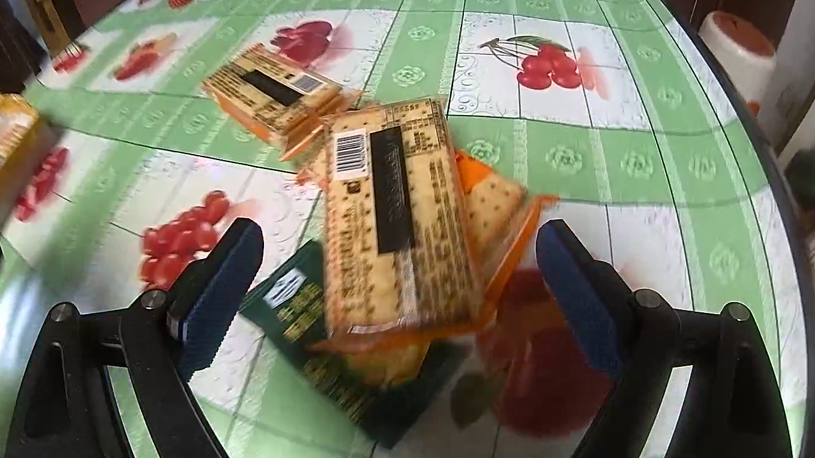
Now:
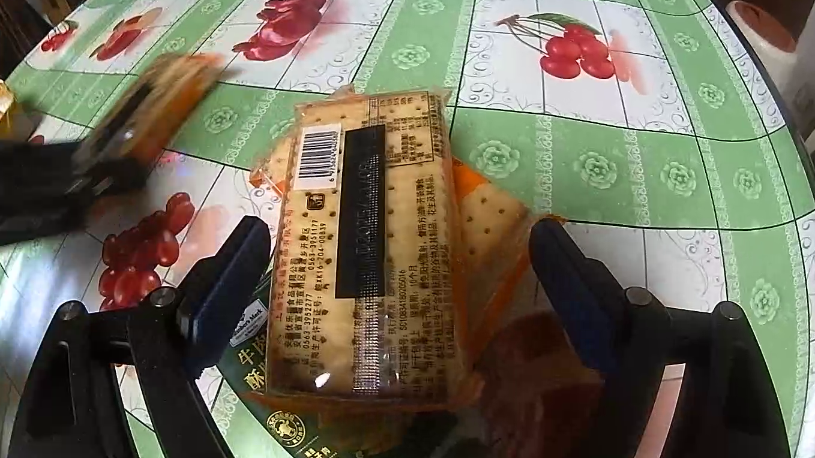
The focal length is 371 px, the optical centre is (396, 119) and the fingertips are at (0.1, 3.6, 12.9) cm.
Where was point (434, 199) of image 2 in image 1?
[444, 176]
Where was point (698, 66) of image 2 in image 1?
[658, 73]
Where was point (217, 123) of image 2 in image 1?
[245, 134]
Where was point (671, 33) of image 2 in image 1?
[634, 47]
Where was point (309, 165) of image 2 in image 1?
[344, 161]
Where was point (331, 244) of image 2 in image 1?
[370, 217]
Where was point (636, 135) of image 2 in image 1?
[599, 133]
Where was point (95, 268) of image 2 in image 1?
[134, 258]
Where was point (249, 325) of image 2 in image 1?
[287, 289]
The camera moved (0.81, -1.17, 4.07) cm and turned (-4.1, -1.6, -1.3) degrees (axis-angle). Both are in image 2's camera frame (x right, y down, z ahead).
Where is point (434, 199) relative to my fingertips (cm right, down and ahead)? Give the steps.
In image 1: (444, 176)
Lens distortion: small
With the camera's turn undone = (444, 176) rotated by (4.1, 1.6, 1.3) degrees = (453, 150)
Shift in y = 150 - 199 = -49 px
Pixels from centre = 150 - 119 = 31 px
Depth = (focal length * move down - pixels from centre * move ahead) / shift = (371 * (-1.17) - 31 * 4.07) / (-49) = (-434.07 - 126.17) / (-49) = -560.24 / (-49) = 11.4 cm
Right of the camera = (x - centre x) * depth / focal length = (434 - 396) * 11.4 / 371 = 1.2 cm
Down from the camera = (y - centre y) * depth / focal length = (199 - 119) * 11.4 / 371 = 2.5 cm
Offset = (right, down, depth) - fingertips = (1.2, 2.5, 11.4) - (0.1, 3.6, 12.9) = (1.1, -1.1, -1.5) cm
Would the fingertips close on that exact spot? maybe
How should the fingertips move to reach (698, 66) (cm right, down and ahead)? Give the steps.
In image 1: (658, 73)
Lens distortion: too large to triangulate
Depth by eye: about 19.1 cm
Right of the camera: about 20.9 cm
Down from the camera: about -3.7 cm
Offset = (right, down, depth) - fingertips = (20.9, -3.7, 19.1) - (0.1, 3.6, 12.9) = (20.8, -7.3, 6.2) cm
Would the fingertips close on that exact spot? no
